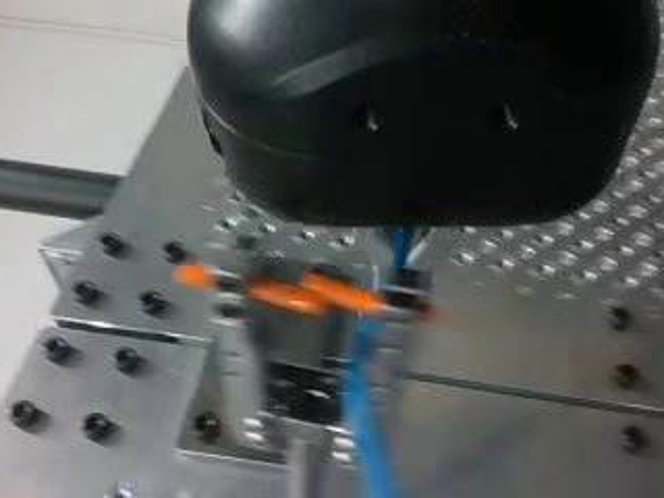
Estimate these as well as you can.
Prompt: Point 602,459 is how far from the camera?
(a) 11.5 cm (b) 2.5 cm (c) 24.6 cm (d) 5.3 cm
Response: c

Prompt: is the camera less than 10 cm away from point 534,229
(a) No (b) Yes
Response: a

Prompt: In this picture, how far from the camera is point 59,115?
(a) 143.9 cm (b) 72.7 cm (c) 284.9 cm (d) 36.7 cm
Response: a

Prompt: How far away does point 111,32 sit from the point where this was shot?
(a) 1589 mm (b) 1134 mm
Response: a

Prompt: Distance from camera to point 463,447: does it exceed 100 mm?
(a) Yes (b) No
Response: a

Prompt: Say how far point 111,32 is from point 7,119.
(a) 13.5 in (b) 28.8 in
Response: a

